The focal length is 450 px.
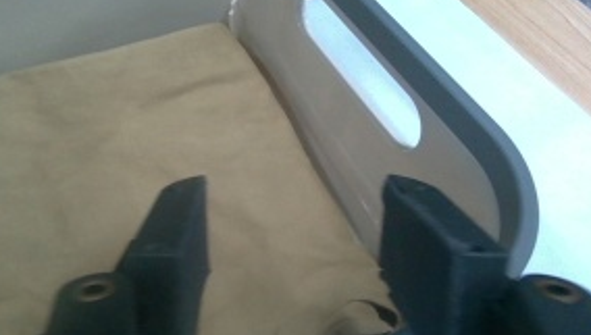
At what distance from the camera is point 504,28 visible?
0.324 meters

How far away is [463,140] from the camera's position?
0.451 feet

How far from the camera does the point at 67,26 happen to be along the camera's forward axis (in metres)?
0.201

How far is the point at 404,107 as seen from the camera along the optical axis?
252 mm

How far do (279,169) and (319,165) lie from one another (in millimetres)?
24

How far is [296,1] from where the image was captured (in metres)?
0.199

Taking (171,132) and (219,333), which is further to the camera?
(171,132)

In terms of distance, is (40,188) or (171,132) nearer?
(40,188)

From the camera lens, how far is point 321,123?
0.682 ft

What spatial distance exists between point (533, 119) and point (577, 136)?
0.073 feet

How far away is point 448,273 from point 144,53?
18.1 cm

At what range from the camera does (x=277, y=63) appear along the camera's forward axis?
0.729ft

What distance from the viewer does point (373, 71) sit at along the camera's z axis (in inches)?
10.46

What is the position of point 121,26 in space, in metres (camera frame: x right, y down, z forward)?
(-0.084, -0.068, 0.214)

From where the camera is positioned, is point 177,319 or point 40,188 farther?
point 40,188

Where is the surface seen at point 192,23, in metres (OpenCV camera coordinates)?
(-0.053, -0.073, 0.230)
